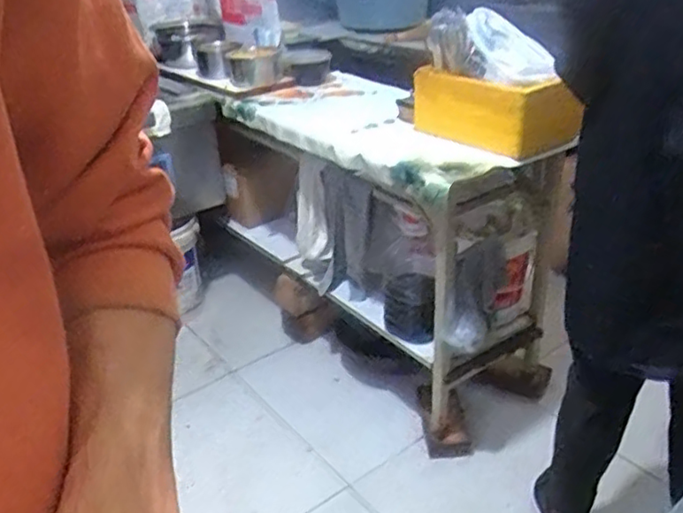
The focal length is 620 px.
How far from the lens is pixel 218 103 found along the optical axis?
2096 millimetres

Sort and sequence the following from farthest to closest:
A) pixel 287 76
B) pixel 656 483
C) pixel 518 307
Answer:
1. pixel 287 76
2. pixel 518 307
3. pixel 656 483

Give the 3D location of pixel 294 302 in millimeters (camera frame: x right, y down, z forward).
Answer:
(-162, 159, 2138)

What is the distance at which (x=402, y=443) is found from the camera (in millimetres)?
1793

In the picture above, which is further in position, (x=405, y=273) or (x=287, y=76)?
(x=287, y=76)

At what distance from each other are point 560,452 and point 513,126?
74.3cm

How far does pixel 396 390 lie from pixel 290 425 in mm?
332

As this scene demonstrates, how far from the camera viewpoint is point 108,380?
0.996 feet

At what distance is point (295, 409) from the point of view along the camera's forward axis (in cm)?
207.6

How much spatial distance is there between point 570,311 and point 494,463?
527 mm

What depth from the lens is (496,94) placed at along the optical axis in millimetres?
1337

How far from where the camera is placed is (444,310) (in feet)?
4.769

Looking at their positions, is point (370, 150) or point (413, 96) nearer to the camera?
point (370, 150)

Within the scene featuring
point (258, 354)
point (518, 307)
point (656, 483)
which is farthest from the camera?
point (258, 354)

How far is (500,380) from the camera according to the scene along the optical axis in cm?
201.0

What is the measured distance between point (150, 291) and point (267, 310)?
6.159 feet

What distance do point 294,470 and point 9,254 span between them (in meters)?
1.501

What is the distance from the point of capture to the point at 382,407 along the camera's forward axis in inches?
73.86

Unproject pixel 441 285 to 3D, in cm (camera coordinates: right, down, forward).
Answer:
(23.9, 6.8, 148.2)

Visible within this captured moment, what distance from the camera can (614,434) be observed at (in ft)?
4.194

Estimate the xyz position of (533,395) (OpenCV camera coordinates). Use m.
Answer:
(0.594, 0.432, 1.935)

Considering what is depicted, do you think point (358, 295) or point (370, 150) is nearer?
point (370, 150)

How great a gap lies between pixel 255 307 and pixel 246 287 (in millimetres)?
79
